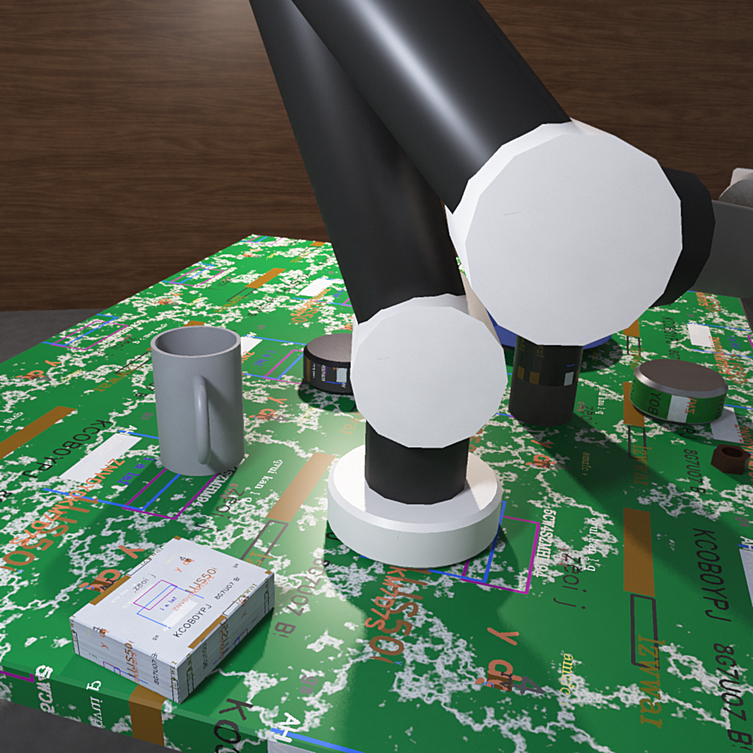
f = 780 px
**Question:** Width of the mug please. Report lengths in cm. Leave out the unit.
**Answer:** 6.5

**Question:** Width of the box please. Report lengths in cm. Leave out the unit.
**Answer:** 8.9

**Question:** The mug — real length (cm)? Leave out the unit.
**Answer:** 11.9

